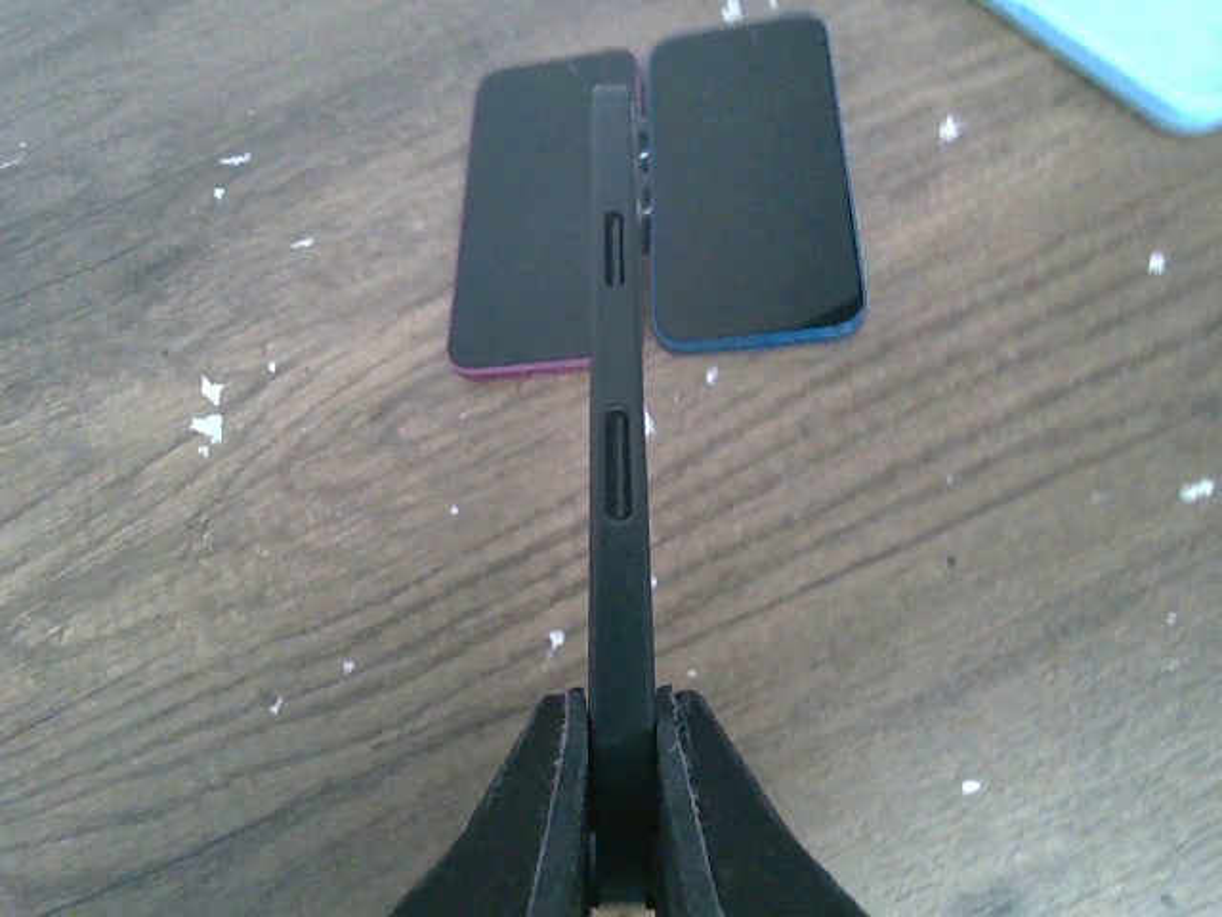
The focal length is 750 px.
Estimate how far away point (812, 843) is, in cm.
19.6
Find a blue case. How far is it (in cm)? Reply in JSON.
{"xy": [1152, 52], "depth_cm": 26.6}
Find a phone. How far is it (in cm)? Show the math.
Pixel: (753, 234)
Edges: (652, 195), (846, 172)
Apparent size = √((846 - 652)² + (195 - 172)²) = 195 px
Real size ≈ 6.9 cm
Depth = focal length × real size / apparent size = 750 × 6.9 / 195 = 26.5 cm
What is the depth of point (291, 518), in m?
0.263
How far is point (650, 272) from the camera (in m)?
0.266
